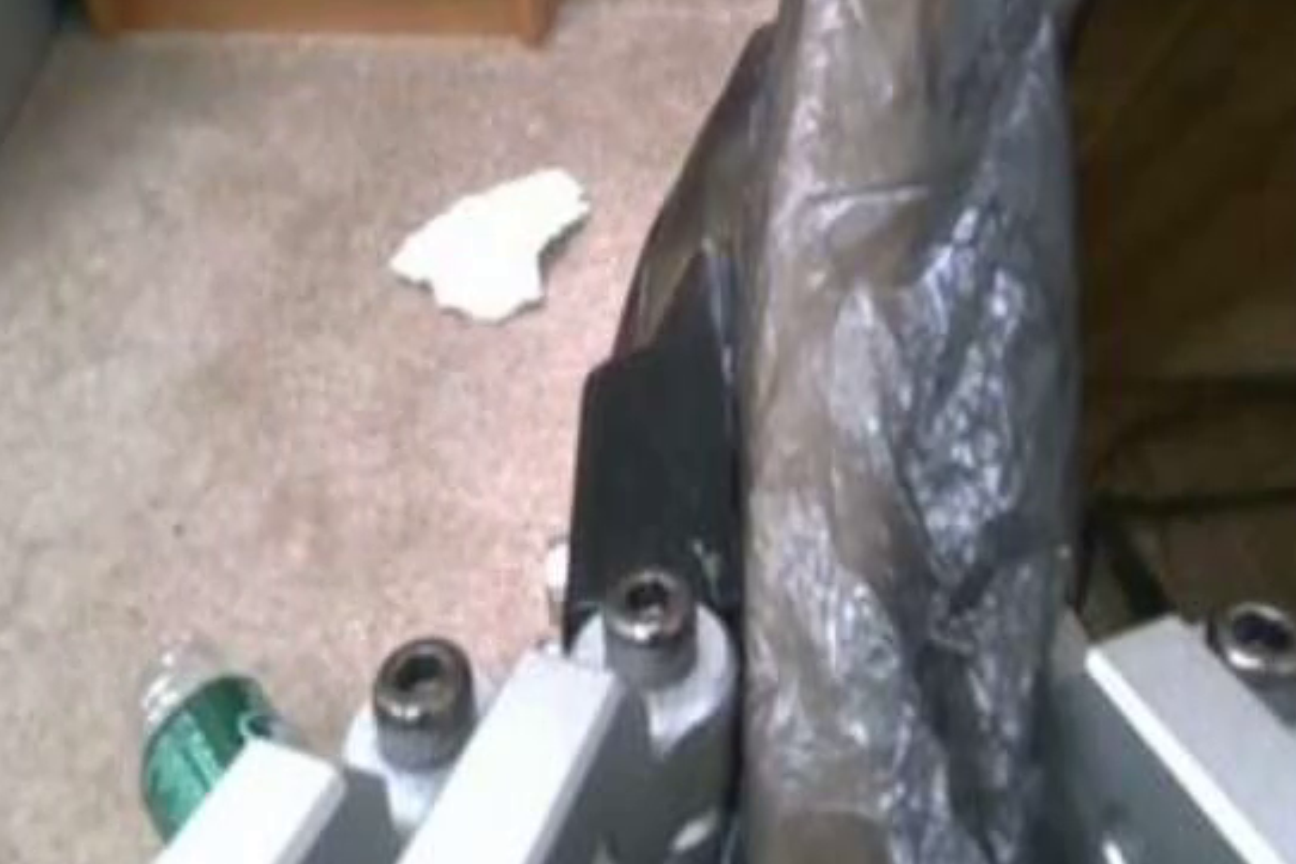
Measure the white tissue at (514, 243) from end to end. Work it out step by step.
True size: about 11.4 cm
Opposite edges: (424, 286), (589, 209)
Size in the image = sqrt((589 - 424)^2 + (286 - 209)^2) = 182 px
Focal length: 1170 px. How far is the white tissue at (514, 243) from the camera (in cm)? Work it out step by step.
Depth = focal length * true size / size in the image = 1170 * 11.4 / 182 = 73.3 cm
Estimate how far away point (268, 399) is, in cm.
68.9
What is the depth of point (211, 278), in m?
0.766
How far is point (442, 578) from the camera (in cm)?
59.6
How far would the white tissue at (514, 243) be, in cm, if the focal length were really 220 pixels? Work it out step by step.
Depth = focal length * true size / size in the image = 220 * 11.4 / 182 = 13.8 cm
